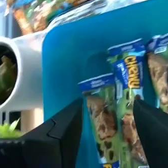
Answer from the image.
- The white pot at (30, 73) is to the right of the end effector, true? True or false?
= False
- I'm teleoperating. How do I nudge the gripper in its own frame to get to the blue bin at (65, 62) (inches)? Positive means right and down and forward.
= (-1.8, -0.4, +3.1)
- the Granola Bars at (128, 87) less than 3 in from the end effector fingertips
True or false?
= True
- Report the distance the white pot at (30, 73) lies ahead of the fingertips along the gripper's heading. (in inches)
= 2.2
